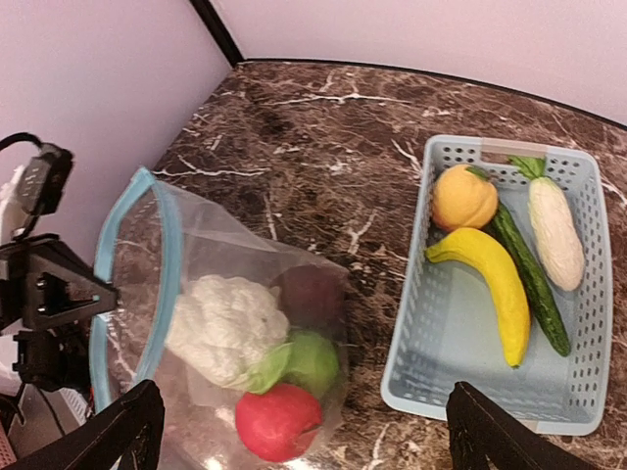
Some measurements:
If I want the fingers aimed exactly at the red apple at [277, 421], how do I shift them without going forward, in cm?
left 2 and down 15
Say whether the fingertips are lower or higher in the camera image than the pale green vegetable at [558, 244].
lower
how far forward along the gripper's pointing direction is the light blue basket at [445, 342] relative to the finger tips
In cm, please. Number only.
19
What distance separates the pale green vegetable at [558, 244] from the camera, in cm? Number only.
29
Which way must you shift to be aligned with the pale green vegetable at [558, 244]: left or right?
right
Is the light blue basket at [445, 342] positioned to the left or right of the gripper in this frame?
right
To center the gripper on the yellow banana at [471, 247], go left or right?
right
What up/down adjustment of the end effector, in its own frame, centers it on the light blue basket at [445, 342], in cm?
down 16
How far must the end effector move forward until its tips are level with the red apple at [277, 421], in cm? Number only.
9
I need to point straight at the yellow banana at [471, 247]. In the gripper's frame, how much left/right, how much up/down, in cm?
right 17 and down 6
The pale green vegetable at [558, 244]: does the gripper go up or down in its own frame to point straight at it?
down
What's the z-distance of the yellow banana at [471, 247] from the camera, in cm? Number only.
31
